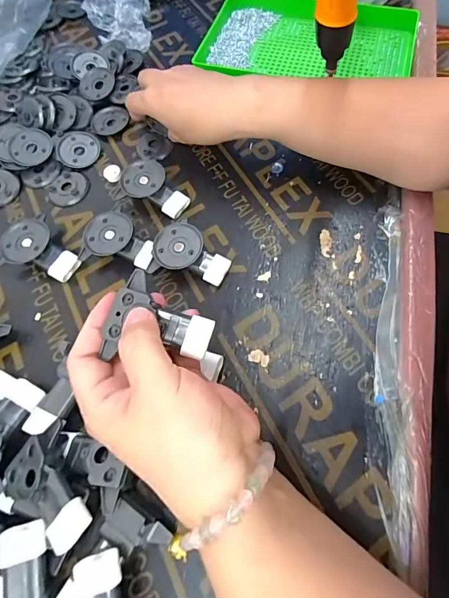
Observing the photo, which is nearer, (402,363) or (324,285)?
(402,363)

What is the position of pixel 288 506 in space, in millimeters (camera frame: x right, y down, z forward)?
(38, 105, 238)

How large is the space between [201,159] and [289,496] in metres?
0.310

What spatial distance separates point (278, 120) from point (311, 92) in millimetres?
37

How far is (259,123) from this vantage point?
301 mm

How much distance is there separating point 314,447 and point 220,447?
115 mm

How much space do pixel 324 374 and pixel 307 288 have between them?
7.1cm

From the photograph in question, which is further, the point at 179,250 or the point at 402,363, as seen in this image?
the point at 179,250

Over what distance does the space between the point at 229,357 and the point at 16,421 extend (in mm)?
159

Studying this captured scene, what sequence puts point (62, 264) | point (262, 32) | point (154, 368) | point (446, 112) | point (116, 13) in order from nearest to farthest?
point (154, 368)
point (446, 112)
point (62, 264)
point (262, 32)
point (116, 13)

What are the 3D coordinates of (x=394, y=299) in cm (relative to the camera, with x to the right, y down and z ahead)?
(14.9, -0.2, 32.6)

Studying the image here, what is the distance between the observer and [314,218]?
35.9 cm

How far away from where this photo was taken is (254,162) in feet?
1.281

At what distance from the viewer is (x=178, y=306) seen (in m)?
0.362

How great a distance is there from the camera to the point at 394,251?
0.335 m

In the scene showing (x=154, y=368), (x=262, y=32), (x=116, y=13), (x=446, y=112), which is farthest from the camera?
(x=116, y=13)

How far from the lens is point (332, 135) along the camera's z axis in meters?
0.302

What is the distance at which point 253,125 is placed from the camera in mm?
304

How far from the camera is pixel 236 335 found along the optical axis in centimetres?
34.5

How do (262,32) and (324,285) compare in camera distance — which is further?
(262,32)

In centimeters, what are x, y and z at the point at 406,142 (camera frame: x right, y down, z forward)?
(15.5, -13.2, 28.7)

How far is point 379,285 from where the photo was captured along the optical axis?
33.2cm

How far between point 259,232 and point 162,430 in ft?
0.665
